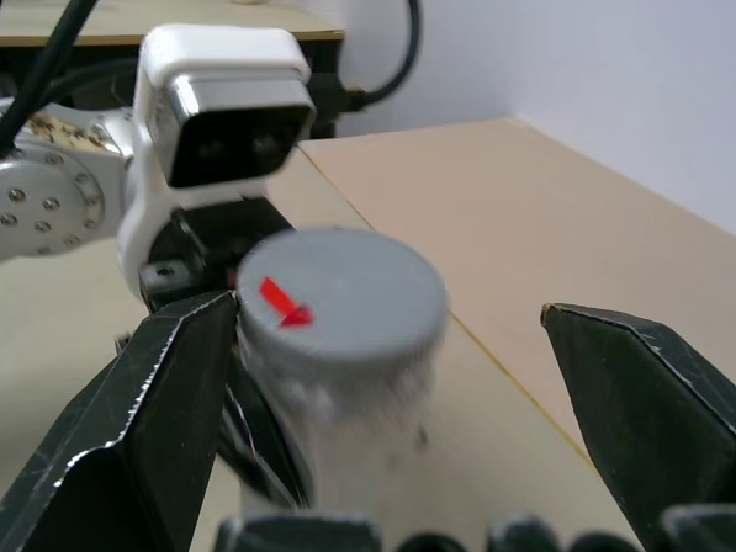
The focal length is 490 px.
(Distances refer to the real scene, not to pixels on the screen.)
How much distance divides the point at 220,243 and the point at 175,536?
0.103m

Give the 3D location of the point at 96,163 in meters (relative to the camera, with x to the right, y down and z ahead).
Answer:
(-0.106, -0.044, 0.186)

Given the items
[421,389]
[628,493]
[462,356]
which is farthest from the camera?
[462,356]

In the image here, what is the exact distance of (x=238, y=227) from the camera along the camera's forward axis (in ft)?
0.537

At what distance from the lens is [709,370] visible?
6.7 cm

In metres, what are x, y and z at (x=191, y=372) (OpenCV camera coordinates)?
(-0.027, 0.015, 0.073)

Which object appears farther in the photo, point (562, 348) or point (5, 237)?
point (5, 237)

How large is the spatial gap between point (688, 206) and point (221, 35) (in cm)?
63.8

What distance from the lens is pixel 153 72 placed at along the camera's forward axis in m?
0.126

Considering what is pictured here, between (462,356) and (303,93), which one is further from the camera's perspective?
(462,356)

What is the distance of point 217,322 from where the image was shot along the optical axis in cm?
9.0

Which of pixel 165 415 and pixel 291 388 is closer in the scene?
pixel 165 415

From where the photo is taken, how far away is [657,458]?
7.0 cm

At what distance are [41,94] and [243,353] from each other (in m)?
0.114

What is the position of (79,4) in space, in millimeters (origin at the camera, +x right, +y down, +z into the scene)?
(-85, -80, 138)

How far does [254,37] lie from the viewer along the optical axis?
14.1 centimetres

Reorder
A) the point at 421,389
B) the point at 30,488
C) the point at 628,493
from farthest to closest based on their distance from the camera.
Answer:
the point at 421,389 → the point at 628,493 → the point at 30,488

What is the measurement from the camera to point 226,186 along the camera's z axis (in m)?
0.164

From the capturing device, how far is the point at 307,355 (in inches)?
3.67

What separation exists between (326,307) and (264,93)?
0.071 meters

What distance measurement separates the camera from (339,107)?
0.175 meters

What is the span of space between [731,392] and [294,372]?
70 millimetres

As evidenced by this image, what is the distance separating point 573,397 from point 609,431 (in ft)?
0.041
